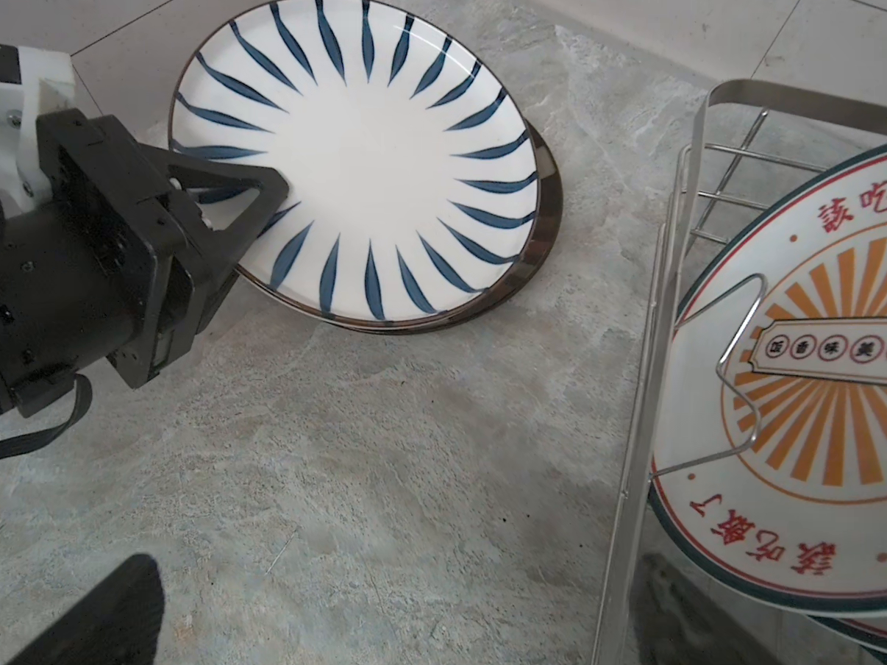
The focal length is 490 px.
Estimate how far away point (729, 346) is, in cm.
24.5
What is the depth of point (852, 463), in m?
0.175
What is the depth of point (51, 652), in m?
0.070
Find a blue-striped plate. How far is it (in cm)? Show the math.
Position in the image: (327, 87)
Edge pixels: (271, 2), (453, 316)
Span in pixels = sqrt((453 - 271)^2 + (316 - 2)^2) = 363 px
Actual span: about 20.0 cm
Depth = focal length * actual span / span in pixels = 490 * 20.0 / 363 = 27.0 cm
